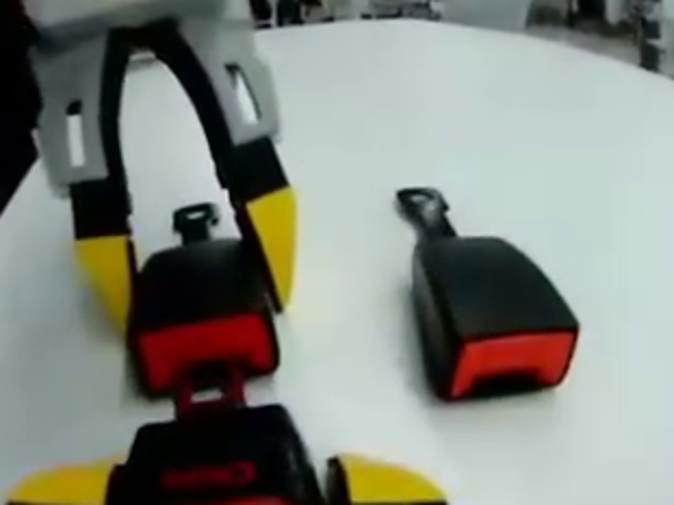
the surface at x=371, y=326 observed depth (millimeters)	185
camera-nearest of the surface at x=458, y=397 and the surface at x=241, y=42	surface at x=458, y=397
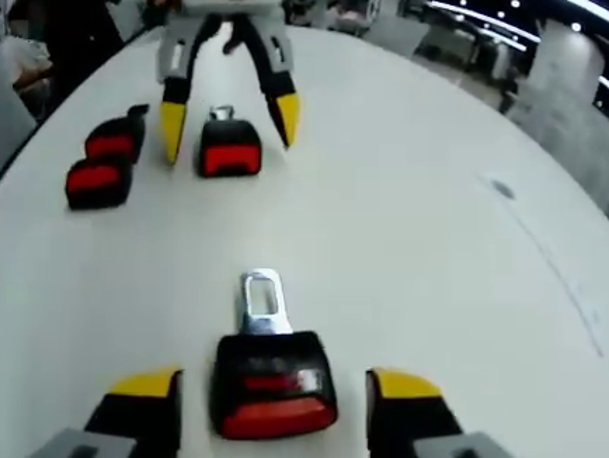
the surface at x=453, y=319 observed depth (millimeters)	178
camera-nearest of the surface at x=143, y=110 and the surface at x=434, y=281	surface at x=434, y=281
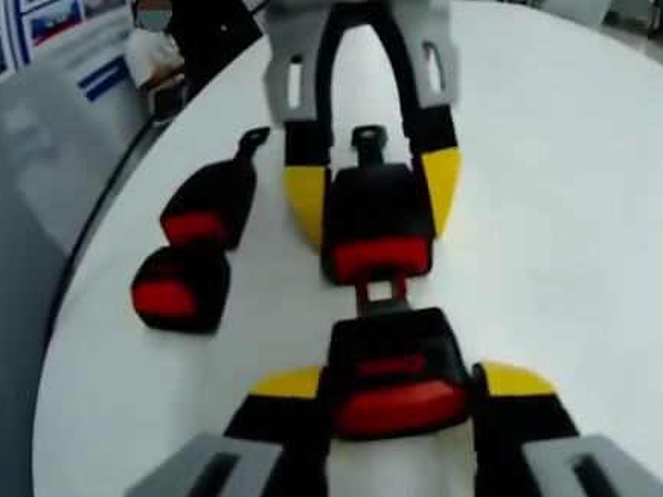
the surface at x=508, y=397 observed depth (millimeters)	75
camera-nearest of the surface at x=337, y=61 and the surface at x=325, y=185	surface at x=325, y=185
